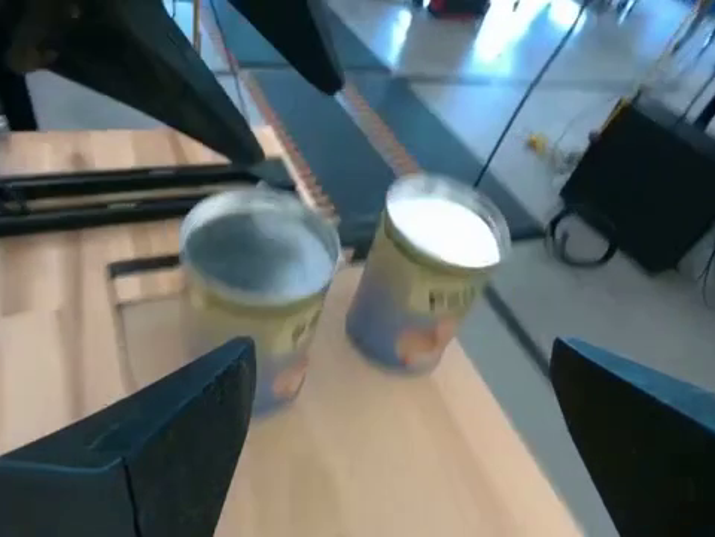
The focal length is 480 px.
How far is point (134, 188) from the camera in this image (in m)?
0.565

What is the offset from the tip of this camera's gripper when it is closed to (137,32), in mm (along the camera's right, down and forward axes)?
(-77, -89, 34)

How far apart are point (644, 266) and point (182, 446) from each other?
8.369ft

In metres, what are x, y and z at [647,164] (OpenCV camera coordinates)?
(1.306, -0.466, 2.133)

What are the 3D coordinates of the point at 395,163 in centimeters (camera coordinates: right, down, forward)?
(18.4, -50.0, 230.1)

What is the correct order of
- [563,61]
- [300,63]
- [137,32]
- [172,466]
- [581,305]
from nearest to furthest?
[172,466]
[137,32]
[300,63]
[581,305]
[563,61]

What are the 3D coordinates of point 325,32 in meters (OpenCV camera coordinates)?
(-0.014, -0.104, 0.212)

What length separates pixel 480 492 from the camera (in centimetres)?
25.4

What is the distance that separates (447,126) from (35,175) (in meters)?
2.444

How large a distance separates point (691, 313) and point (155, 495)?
2.499 meters

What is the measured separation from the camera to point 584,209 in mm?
2283

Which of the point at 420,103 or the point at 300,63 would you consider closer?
the point at 300,63

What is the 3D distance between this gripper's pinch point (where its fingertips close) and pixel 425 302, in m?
0.143

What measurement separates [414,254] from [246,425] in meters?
0.151

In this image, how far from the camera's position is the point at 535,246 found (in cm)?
214.8

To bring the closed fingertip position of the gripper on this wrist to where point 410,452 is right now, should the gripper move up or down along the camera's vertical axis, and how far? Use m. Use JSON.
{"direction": "down", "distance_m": 0.081}

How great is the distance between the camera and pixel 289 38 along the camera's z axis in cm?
21.5

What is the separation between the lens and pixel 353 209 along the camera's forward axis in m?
1.972

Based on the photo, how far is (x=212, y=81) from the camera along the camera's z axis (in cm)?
16.5

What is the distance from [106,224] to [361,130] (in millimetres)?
2051

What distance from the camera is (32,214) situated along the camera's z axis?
19.56 inches

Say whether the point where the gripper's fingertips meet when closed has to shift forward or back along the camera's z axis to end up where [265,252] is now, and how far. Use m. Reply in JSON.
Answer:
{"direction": "forward", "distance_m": 0.099}

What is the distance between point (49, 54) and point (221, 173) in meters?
0.465

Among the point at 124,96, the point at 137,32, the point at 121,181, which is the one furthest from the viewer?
the point at 121,181

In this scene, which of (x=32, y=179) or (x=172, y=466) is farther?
(x=32, y=179)

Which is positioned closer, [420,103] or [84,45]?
[84,45]

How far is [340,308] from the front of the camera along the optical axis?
0.321 metres
